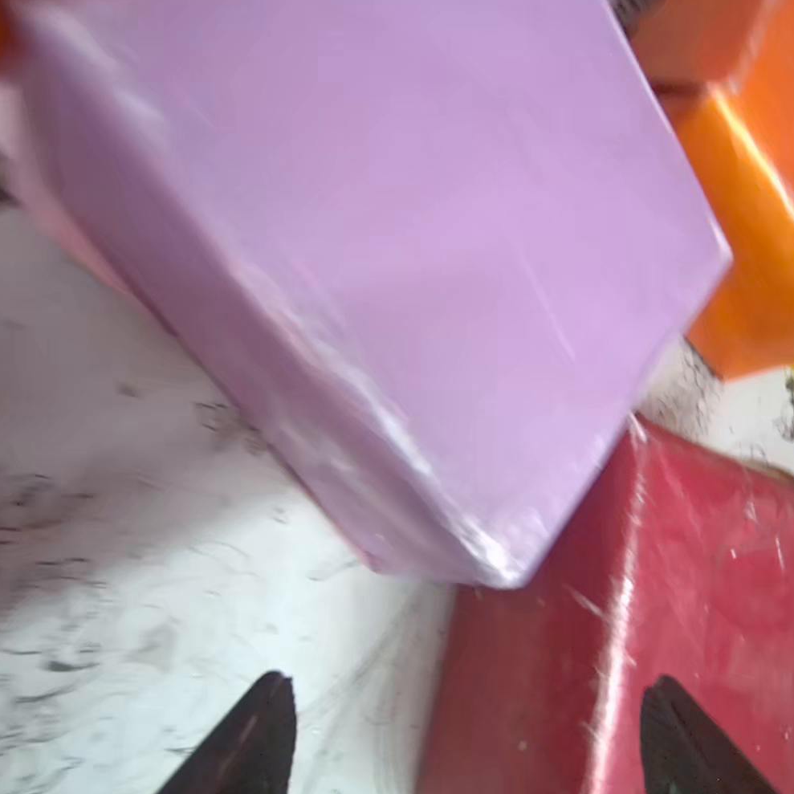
What forward distance along the tool axis separates the fingertips from the lilac box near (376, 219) in mm?
50 mm
Measure how far the lilac box sits above or below the gripper's centerline in the wrist view. Give it in mm.
Up by 69 mm
In this wrist-cam shot, is the lilac box on the left or the right side of the fingers?
Left
